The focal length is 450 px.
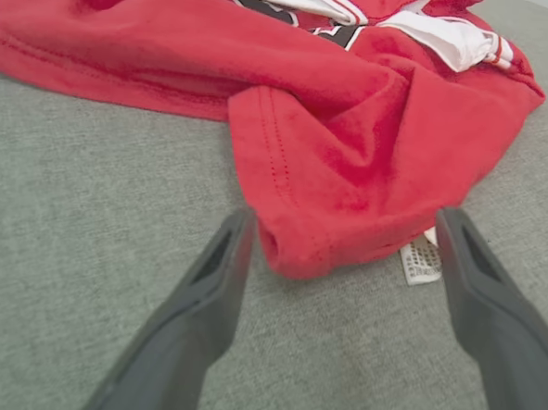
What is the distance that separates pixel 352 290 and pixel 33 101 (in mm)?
157

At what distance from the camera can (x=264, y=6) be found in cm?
26.5

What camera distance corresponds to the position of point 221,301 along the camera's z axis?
0.281 feet

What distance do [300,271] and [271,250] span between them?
0.041ft

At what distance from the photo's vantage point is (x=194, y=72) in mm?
204

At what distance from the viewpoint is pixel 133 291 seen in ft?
0.479

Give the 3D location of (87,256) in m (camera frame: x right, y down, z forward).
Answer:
(-0.059, 0.017, 0.152)

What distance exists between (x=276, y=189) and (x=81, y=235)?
0.218ft

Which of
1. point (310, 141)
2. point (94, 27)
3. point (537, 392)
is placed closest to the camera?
point (537, 392)

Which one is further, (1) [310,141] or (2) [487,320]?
(1) [310,141]

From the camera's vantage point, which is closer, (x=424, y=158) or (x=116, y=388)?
(x=116, y=388)

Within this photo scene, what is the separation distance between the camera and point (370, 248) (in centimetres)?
15.2

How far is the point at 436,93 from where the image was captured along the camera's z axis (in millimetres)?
211

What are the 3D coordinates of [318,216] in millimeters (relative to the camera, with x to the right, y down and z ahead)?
(16, 4, 155)

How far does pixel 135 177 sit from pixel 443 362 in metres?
0.131

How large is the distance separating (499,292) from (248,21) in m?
0.191

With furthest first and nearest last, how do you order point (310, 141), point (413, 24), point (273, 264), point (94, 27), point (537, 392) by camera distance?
point (413, 24)
point (94, 27)
point (310, 141)
point (273, 264)
point (537, 392)

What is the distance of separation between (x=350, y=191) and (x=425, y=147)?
41 mm

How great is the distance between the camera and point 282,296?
0.499 ft

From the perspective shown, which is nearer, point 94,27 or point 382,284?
point 382,284

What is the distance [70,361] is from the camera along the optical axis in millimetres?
129

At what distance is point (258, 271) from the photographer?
157mm

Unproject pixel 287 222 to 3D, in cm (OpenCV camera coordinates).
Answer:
(0.5, 0.6, 14.4)
